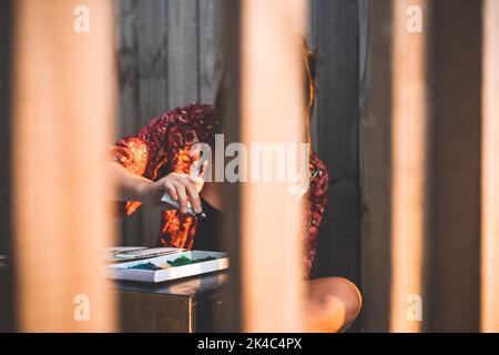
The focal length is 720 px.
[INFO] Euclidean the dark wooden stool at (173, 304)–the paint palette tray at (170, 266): 0.13 meters
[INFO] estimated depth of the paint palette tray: 1.39 meters
